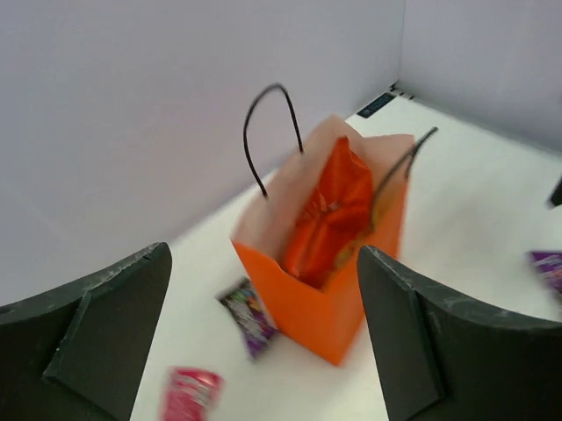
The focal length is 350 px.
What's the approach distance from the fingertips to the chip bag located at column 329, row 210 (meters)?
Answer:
0.14 meters
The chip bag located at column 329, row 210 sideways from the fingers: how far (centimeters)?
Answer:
right: 6 centimeters
